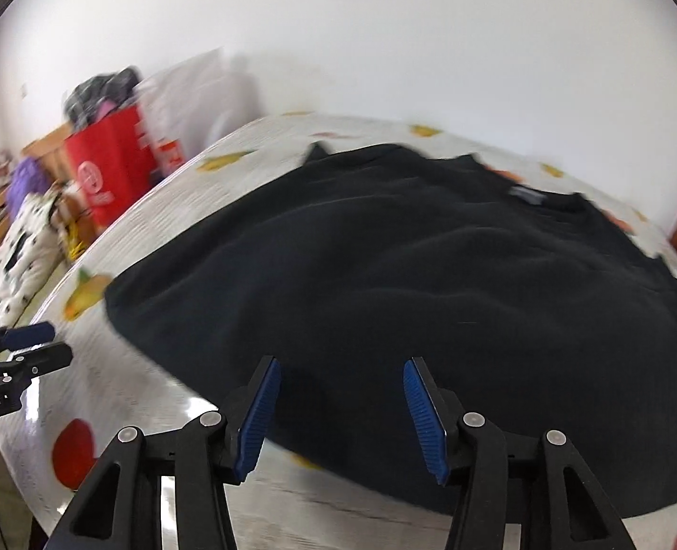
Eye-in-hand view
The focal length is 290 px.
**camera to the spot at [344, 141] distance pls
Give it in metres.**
0.395 m.

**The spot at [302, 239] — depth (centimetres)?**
18.2 cm.

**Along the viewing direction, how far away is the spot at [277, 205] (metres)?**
0.226 m.

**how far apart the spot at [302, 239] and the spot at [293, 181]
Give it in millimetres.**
90 mm.

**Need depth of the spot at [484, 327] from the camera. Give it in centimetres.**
13.5 cm.

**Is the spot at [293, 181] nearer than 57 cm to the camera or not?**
Yes.

